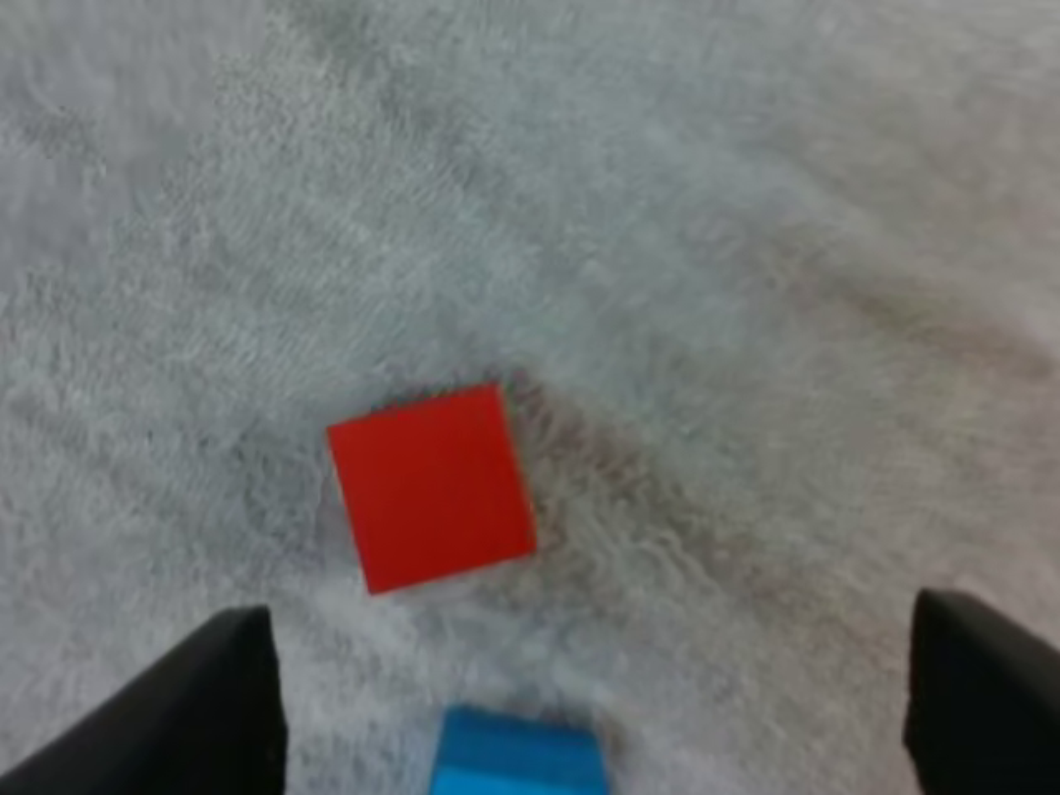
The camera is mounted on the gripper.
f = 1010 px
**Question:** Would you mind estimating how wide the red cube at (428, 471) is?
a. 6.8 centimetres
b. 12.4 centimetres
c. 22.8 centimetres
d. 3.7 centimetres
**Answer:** d

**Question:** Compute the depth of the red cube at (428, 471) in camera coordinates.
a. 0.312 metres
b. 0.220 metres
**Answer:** b

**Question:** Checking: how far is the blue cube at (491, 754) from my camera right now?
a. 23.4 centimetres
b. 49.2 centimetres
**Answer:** a

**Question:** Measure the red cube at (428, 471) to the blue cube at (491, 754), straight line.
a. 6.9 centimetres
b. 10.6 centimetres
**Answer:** a

